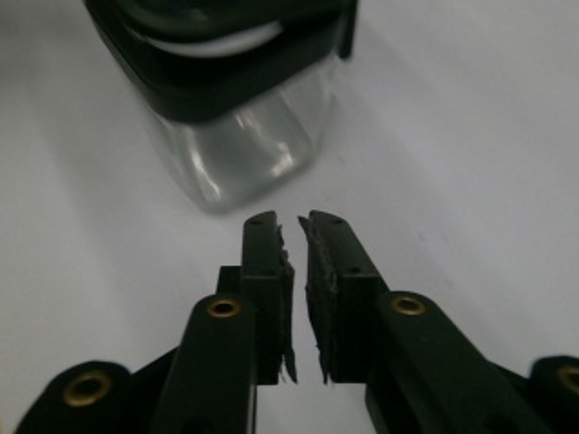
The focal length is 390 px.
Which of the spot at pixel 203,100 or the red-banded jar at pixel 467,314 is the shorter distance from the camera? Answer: Red-banded jar not visible.
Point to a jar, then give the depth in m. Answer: 239,154, 0.19 m
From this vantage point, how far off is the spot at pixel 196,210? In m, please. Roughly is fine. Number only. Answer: 0.18
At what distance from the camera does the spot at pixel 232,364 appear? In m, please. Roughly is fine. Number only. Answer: 0.05
